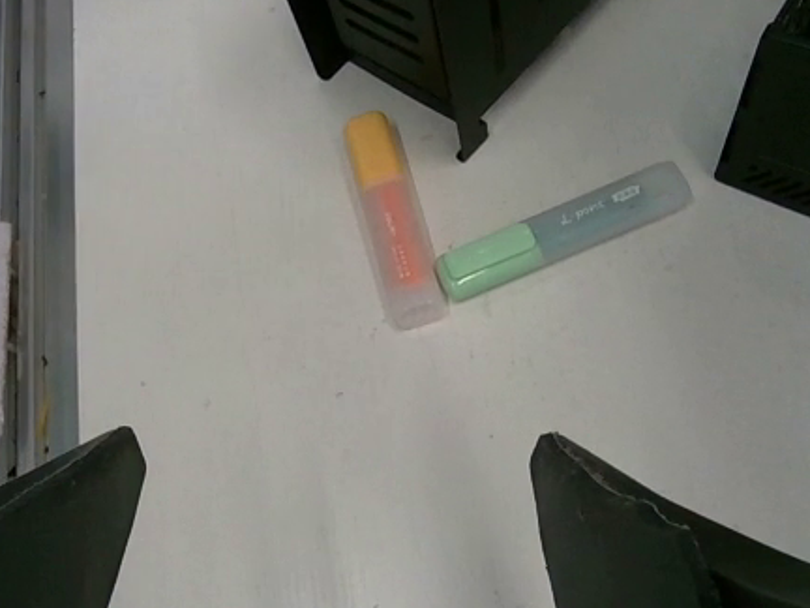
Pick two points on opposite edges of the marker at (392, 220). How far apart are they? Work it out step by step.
True size ≈ 2.7 cm
Opposite edges: (366, 227), (421, 213)
Size in the image = √((421 - 366)² + (227 - 213)²) = 57 px
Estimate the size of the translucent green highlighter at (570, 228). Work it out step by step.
True size ≈ 11.9 cm
Opposite edges: (441, 283), (684, 180)
Size in the image = √((684 - 441)² + (283 - 180)²) = 264 px
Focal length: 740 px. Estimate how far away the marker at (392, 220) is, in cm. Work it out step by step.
Distance = focal length · true size / size in the image = 740 · 2.7 / 57 = 35.1 cm
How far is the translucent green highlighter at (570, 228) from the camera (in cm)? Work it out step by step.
Distance = focal length · true size / size in the image = 740 · 11.9 / 264 = 33.4 cm
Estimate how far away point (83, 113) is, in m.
0.445
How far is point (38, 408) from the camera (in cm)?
38.2
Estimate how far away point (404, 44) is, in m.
0.340
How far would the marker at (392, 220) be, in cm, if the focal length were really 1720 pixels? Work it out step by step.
Distance = focal length · true size / size in the image = 1720 · 2.7 / 57 = 81.5 cm
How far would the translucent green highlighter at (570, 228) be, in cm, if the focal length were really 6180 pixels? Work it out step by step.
Distance = focal length · true size / size in the image = 6180 · 11.9 / 264 = 278.6 cm
